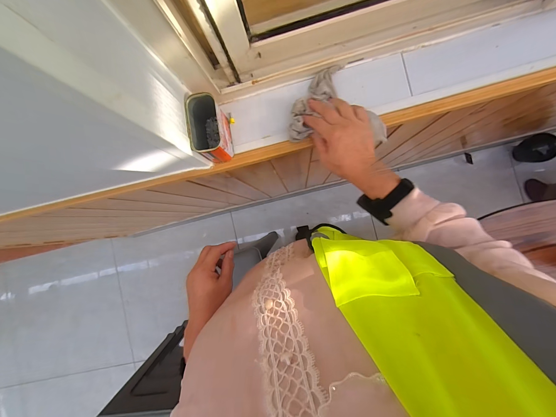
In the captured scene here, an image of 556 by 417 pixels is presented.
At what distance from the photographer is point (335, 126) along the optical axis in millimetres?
406

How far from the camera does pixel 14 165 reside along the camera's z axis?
0.940 metres

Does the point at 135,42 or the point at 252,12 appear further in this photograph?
the point at 252,12

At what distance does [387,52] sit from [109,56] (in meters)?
0.449

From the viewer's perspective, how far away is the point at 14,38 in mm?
160

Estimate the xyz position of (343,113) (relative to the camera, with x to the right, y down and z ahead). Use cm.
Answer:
(11.1, -16.1, 42.0)

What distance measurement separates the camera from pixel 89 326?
1604mm

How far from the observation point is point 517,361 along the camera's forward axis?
147mm

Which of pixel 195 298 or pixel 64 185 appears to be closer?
pixel 195 298

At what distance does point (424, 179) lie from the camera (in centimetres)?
145.9

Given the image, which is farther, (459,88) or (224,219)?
(224,219)

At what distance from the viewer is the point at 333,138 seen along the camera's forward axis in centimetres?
40.4

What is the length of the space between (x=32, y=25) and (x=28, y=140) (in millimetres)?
1174

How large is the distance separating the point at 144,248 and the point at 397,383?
62.67 inches

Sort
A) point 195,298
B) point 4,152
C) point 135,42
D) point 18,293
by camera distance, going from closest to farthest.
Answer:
point 135,42 < point 195,298 < point 4,152 < point 18,293

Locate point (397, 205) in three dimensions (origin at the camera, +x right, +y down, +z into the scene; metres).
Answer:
(0.183, -0.005, 0.378)

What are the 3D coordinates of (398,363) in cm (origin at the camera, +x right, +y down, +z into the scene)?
(7.9, 10.2, 16.3)

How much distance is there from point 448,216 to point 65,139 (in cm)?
151.4

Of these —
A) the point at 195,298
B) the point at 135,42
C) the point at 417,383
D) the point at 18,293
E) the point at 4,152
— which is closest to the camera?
the point at 417,383

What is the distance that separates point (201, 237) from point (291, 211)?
56.7 centimetres

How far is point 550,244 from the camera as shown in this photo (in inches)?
26.24

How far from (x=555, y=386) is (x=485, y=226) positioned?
0.671 m

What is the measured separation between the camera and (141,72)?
0.981 ft
